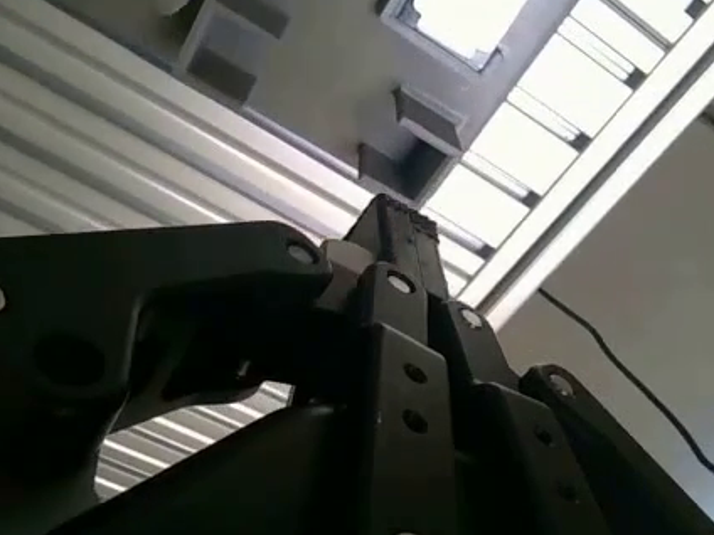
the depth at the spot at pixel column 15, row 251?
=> ~8.1 centimetres
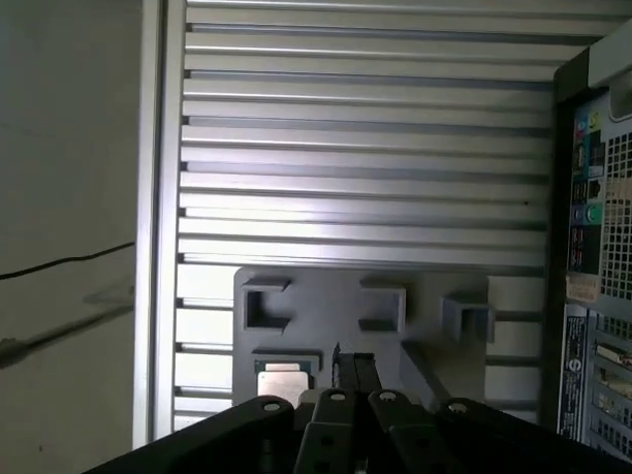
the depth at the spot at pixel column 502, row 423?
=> ~10.1 centimetres
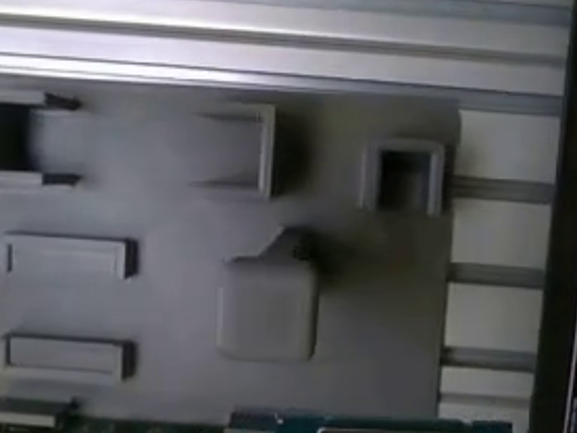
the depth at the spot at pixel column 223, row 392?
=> ~38.1 centimetres
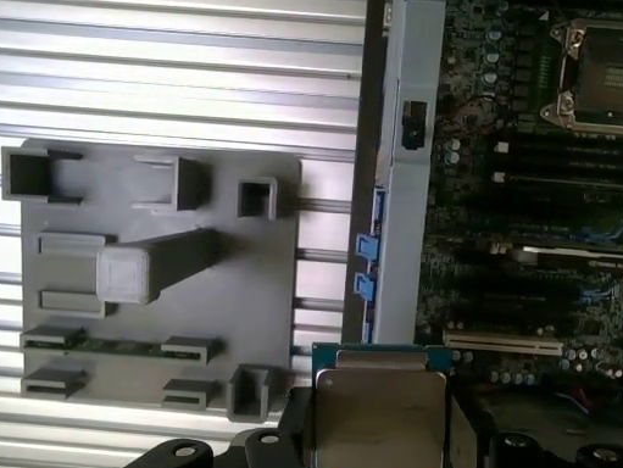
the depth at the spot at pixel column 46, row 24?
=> ~38.8 centimetres
